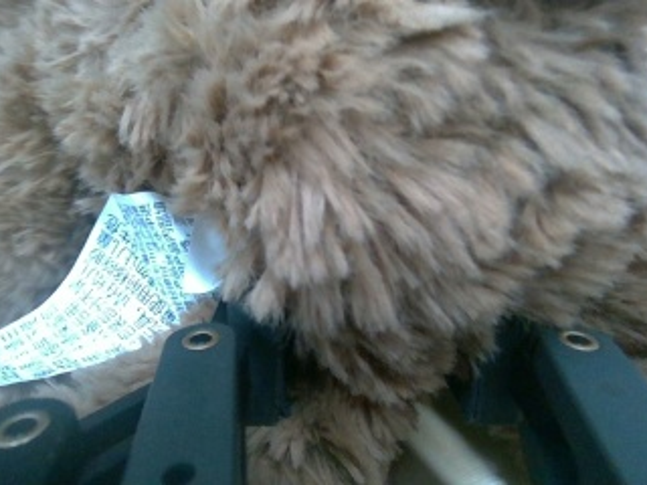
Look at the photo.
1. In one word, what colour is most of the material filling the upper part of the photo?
Brown
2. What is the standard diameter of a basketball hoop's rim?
A standard basketball rim is 18 inches, or about 46 centimetres, across.
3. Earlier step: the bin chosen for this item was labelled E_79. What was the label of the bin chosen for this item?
The chosen bin was labelled E_79.
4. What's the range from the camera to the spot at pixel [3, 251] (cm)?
Approximately 11.8 cm
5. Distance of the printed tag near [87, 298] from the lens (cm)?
Approximately 10.6 cm
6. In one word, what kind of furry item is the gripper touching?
Plush
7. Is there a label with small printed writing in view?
Yes, a white label with small printing is on the left side.
